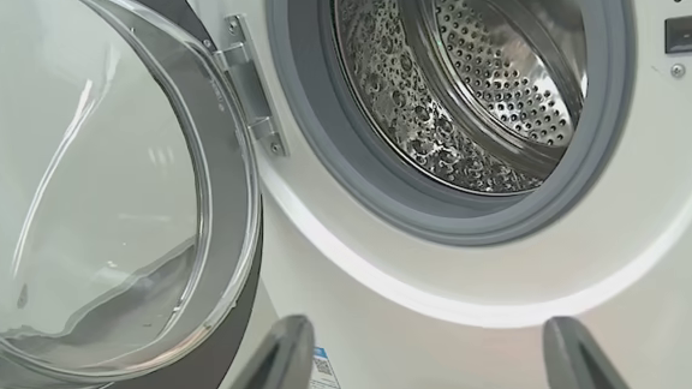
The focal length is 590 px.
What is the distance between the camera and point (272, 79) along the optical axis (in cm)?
58.5

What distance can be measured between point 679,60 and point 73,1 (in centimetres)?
38.4

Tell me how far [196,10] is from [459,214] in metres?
0.288

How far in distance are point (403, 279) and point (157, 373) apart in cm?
24.3

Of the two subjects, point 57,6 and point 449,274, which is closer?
point 57,6

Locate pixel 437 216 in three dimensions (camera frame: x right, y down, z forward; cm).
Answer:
(8.0, 2.0, 52.7)

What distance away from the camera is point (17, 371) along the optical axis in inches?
14.46

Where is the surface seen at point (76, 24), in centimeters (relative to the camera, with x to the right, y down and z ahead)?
(-17.5, -10.7, 43.5)

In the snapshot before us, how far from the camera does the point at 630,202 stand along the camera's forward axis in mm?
413

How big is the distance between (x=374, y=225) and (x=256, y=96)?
0.161 m

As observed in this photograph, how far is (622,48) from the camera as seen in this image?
0.381m

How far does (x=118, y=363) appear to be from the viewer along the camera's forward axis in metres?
0.392

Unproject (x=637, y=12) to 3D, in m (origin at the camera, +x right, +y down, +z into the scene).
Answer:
(0.176, -0.110, 0.373)

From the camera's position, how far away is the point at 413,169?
57.8cm

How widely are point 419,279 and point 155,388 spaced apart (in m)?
0.255

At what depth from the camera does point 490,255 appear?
0.506 meters

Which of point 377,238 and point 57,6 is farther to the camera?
point 377,238

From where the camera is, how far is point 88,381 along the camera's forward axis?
398 millimetres

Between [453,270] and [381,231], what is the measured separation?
8.2cm

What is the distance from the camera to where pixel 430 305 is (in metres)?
0.554
